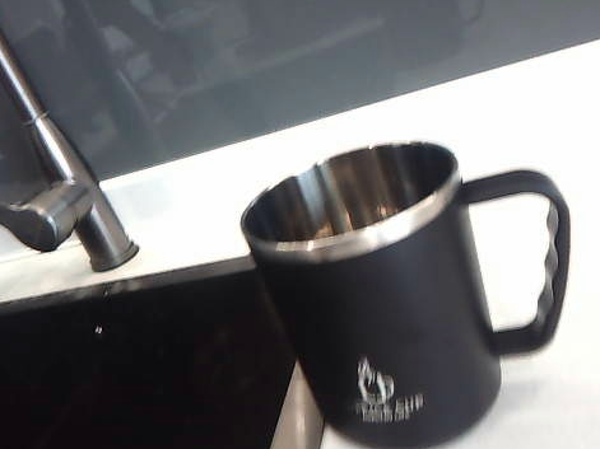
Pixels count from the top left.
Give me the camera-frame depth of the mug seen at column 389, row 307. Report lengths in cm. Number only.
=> 19.9
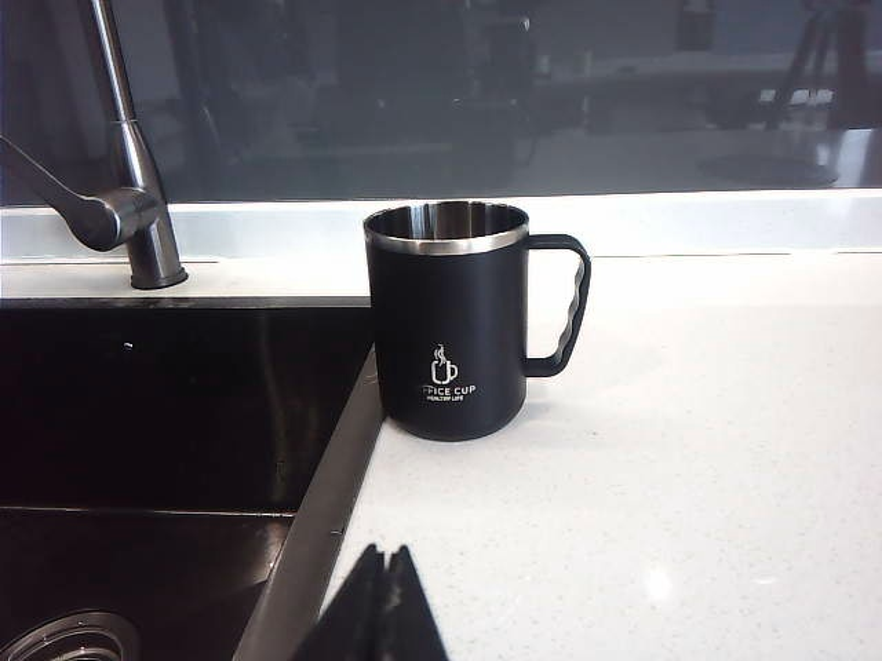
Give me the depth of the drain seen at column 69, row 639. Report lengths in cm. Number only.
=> 46.3
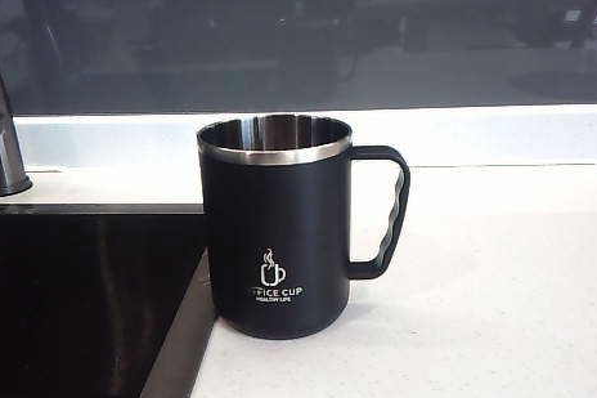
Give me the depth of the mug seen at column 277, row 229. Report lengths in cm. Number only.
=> 29.6
